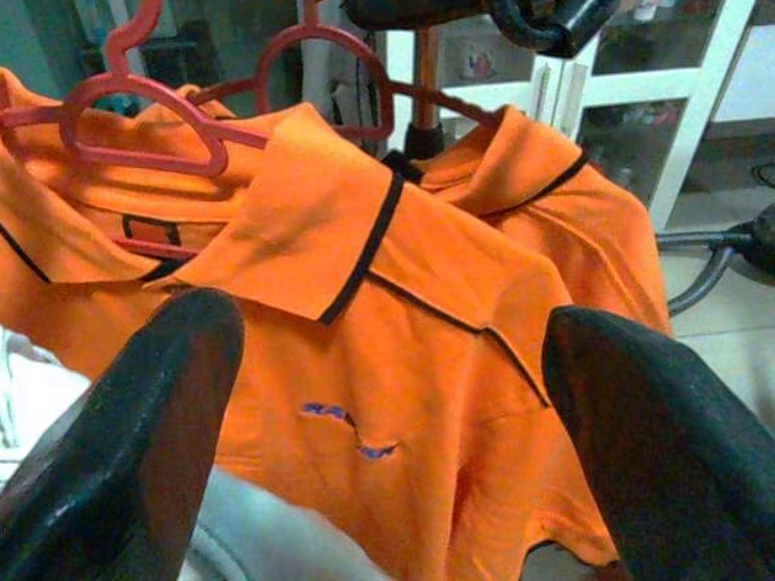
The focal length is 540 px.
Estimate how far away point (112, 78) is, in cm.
21.0
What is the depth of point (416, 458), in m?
0.267
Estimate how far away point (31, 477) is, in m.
0.058
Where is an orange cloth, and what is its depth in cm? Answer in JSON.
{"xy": [589, 226], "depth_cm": 27.3}
